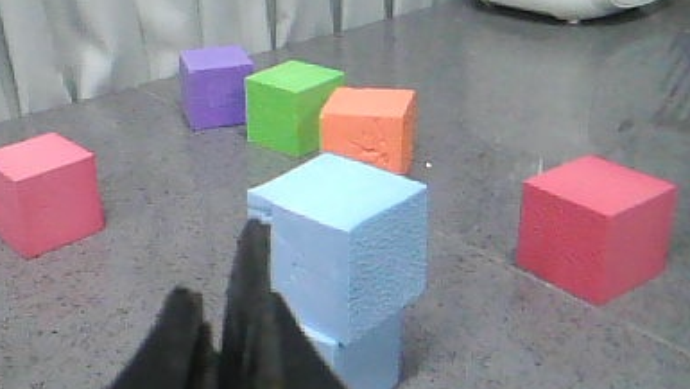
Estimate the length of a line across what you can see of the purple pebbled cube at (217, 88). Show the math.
Real size ≈ 7.7 cm
Edges: (215, 46), (220, 127)
Apparent size = √((220 − 215)² + (127 − 46)²) = 81 px
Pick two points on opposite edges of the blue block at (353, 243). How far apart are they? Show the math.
Real size ≈ 8.3 cm
Edges: (312, 159), (388, 316)
Apparent size = √((388 − 312)² + (316 − 159)²) = 174 px
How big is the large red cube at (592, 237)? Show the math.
Real size ≈ 8.8 cm
Edges: (582, 297), (606, 159)
Apparent size = √((606 − 582)² + (297 − 159)²) = 140 px
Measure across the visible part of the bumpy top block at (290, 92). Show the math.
Real size ≈ 7.9 cm
Edges: (272, 148), (301, 62)
Apparent size = √((301 − 272)² + (148 − 62)²) = 91 px
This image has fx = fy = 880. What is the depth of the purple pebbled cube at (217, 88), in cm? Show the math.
Depth = focal length × real size / apparent size = 880 × 7.7 / 81 = 83.7 cm
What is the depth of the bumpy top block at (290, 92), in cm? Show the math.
Depth = focal length × real size / apparent size = 880 × 7.9 / 91 = 76.4 cm
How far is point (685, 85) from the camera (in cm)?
82.9
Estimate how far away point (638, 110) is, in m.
0.781
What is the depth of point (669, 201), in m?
0.517
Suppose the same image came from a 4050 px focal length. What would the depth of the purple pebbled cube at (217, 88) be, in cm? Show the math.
Depth = focal length × real size / apparent size = 4050 × 7.7 / 81 = 385.0 cm
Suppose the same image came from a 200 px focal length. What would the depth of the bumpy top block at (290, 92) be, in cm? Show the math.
Depth = focal length × real size / apparent size = 200 × 7.9 / 91 = 17.4 cm
